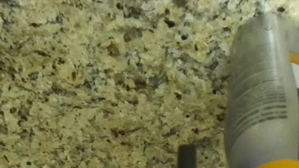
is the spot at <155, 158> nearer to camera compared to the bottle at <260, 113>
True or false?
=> false
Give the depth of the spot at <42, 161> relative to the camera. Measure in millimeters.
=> roughly 370 millimeters
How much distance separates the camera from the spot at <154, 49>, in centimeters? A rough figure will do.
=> roughly 30 centimeters
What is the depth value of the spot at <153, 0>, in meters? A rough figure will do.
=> roughly 0.29 meters
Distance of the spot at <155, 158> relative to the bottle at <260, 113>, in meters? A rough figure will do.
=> roughly 0.20 meters
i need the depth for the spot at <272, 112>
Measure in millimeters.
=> roughly 162 millimeters
